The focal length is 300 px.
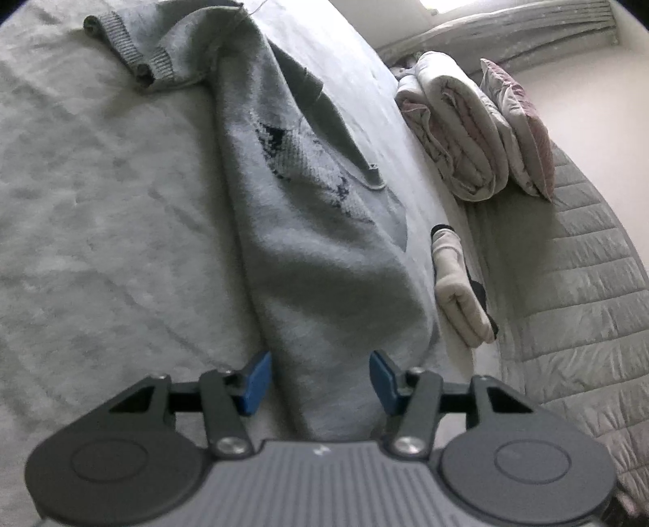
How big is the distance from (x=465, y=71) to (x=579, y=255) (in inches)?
65.92

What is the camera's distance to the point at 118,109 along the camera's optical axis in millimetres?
116

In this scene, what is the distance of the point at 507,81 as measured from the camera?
2.657 ft

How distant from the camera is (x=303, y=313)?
0.158m

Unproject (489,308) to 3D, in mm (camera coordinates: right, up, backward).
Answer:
(489, -67, -781)

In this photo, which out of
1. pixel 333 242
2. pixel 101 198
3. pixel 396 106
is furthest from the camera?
pixel 396 106

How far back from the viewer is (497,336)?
2.405 feet

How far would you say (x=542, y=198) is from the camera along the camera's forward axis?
0.894m

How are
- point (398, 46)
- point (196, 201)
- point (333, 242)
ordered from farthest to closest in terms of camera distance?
point (398, 46) > point (333, 242) > point (196, 201)

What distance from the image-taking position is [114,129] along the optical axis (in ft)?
0.372

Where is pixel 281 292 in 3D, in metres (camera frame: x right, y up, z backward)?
(-0.020, -0.004, -0.157)

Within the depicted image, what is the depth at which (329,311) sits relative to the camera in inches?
6.49

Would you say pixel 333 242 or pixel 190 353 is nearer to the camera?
pixel 190 353

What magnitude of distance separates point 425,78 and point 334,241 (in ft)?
2.965

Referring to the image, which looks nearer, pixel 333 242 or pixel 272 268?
pixel 272 268

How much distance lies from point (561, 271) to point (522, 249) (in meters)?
0.157

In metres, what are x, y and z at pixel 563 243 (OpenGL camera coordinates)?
(0.815, 0.141, -0.771)

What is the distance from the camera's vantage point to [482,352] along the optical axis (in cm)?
58.5

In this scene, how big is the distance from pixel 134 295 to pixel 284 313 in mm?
75

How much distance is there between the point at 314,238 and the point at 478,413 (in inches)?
5.08

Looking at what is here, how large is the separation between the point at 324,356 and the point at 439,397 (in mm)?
83

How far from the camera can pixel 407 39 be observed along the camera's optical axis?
1.464 meters

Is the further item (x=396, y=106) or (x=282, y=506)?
(x=396, y=106)
